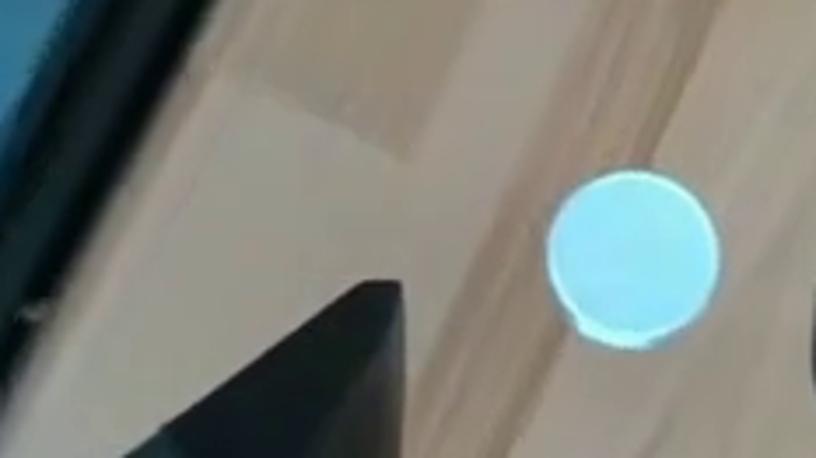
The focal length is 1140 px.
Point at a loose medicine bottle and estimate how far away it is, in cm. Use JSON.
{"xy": [628, 256], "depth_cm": 17.5}
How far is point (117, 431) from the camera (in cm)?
23.3
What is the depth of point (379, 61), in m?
0.241
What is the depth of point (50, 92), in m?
0.237
